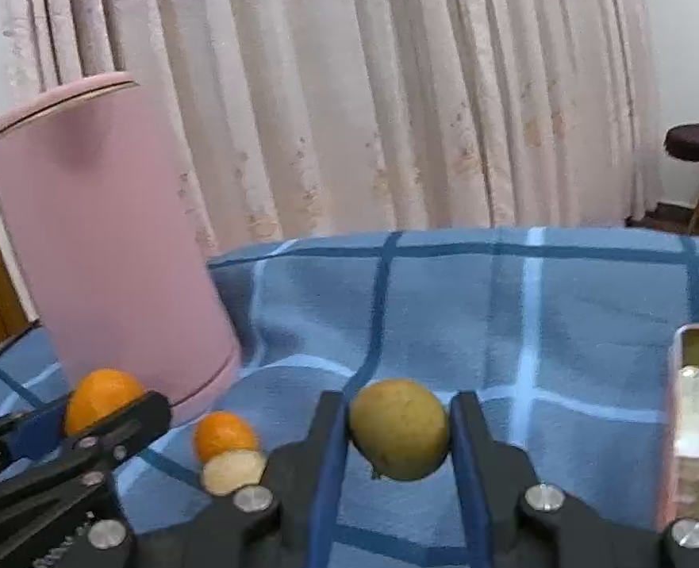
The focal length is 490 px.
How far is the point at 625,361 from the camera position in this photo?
24.3cm

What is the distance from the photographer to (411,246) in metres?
0.343

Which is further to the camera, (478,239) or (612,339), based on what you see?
(478,239)

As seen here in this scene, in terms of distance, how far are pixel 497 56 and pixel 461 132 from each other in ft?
1.077

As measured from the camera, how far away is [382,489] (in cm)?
22.1

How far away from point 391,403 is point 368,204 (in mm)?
1178

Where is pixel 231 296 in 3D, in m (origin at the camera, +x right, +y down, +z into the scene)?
(-0.098, 0.010, 0.393)

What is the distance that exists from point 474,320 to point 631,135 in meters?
2.143

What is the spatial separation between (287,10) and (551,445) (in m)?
1.161

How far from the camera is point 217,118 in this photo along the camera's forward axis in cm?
99.0

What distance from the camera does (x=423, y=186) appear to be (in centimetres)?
138.5

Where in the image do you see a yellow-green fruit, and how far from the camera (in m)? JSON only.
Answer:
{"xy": [398, 428], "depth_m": 0.104}

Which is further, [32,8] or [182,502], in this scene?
[32,8]

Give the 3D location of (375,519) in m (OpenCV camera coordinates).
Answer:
(0.010, 0.109, 0.207)

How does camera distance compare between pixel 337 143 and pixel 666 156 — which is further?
pixel 666 156

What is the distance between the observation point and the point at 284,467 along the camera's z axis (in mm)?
88

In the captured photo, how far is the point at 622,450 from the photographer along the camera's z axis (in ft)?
0.659

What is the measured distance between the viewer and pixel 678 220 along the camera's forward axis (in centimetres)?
200.1
